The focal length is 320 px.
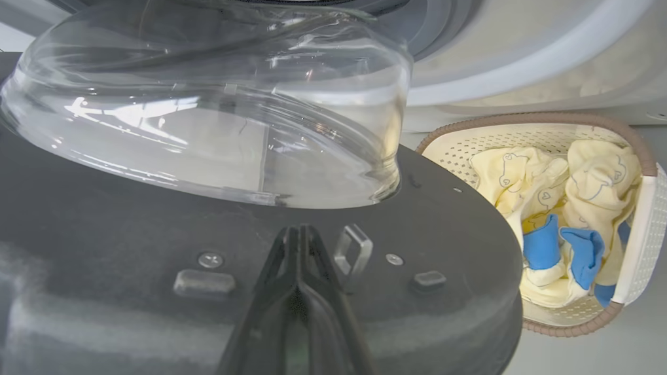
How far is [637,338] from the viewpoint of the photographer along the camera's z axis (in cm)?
39.3

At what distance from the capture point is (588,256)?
1.166ft

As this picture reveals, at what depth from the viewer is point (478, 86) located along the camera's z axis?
0.33m

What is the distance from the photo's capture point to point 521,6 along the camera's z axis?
184 millimetres

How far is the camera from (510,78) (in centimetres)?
28.7

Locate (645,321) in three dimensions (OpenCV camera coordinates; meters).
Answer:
(0.359, 0.155, 0.390)

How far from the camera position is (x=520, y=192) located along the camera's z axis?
471 millimetres

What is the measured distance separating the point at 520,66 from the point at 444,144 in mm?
246

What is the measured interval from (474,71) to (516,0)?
0.13 metres

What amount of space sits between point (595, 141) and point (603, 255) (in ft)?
0.40

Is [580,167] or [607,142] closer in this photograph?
[607,142]

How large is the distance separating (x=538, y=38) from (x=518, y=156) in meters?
0.28

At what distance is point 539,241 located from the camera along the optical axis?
1.326 ft

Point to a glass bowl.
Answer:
(210, 109)

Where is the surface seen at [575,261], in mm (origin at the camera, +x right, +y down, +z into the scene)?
(253, 78, 361)

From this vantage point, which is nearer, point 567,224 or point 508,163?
point 567,224

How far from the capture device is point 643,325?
39.1 cm

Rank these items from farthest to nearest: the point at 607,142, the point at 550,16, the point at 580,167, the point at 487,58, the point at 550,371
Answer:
the point at 550,371 > the point at 580,167 > the point at 607,142 > the point at 487,58 > the point at 550,16
